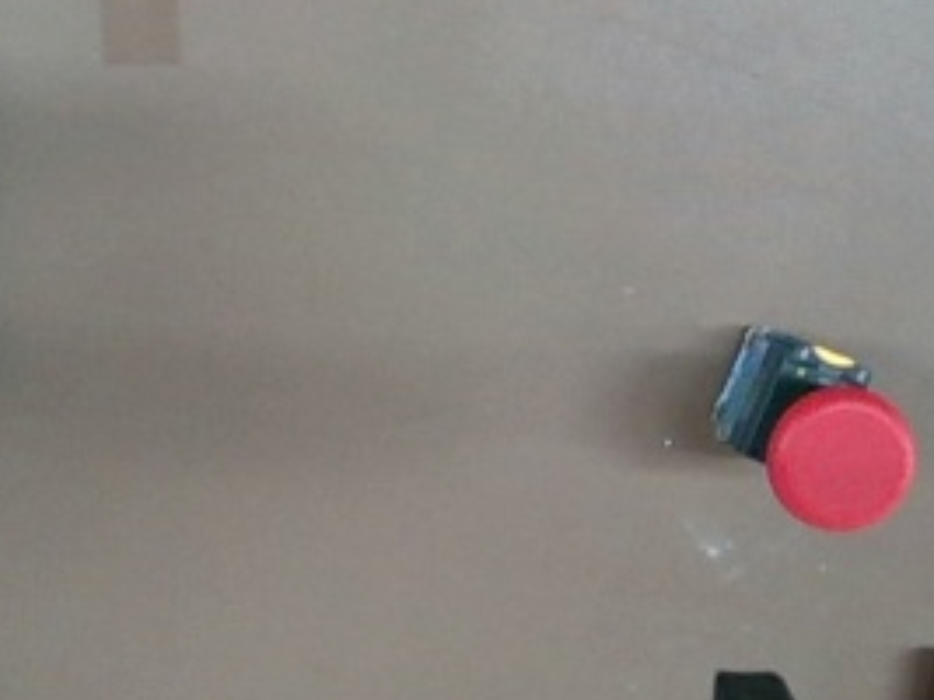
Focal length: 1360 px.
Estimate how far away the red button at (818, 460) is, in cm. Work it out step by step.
Actual span ≈ 3.9 cm
Edges: (767, 460), (914, 460)
Apparent span = 914 - 767 = 147 px
Distance from the camera = focal length · actual span / apparent span = 1360 · 3.9 / 147 = 36.1 cm
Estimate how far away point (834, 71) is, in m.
0.412
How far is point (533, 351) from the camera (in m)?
0.424
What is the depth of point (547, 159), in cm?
41.6
